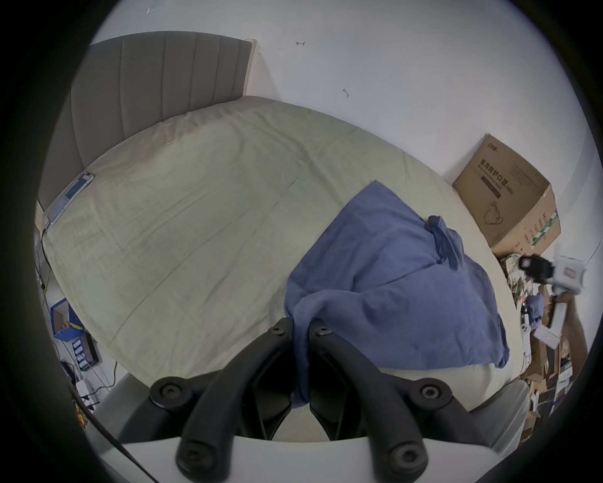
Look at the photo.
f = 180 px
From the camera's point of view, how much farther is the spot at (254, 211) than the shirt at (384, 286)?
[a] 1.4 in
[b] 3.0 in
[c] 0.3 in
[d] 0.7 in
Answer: [a] 1.4 in
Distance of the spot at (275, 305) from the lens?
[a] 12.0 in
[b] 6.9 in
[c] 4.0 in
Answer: [b] 6.9 in
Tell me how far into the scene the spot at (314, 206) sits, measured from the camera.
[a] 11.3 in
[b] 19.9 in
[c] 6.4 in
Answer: [a] 11.3 in
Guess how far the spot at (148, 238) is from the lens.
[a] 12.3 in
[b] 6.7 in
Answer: [b] 6.7 in
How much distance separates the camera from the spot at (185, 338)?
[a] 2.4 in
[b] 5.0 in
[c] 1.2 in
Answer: [b] 5.0 in
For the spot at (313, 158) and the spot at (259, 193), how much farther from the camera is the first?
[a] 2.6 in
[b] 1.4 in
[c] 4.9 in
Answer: [c] 4.9 in
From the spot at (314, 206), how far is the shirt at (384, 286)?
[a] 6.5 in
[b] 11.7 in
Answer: [a] 6.5 in
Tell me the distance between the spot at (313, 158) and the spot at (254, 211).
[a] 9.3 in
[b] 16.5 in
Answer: [a] 9.3 in
